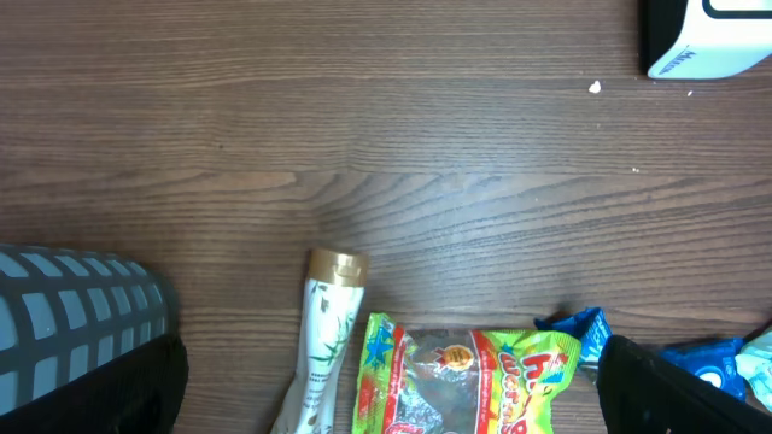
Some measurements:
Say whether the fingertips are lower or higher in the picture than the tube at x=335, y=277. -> Lower
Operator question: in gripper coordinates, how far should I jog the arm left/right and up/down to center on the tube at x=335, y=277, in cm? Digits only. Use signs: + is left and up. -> (4.0, -10.1)
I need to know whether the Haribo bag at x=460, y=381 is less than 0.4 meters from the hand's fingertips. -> Yes
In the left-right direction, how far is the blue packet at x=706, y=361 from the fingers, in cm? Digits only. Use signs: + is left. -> -26.2
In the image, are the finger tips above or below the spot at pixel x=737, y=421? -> Above
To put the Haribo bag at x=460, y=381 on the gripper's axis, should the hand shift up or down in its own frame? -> down
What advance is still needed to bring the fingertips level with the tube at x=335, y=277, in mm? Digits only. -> 180
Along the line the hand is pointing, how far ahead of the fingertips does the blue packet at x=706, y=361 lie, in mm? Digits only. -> 165
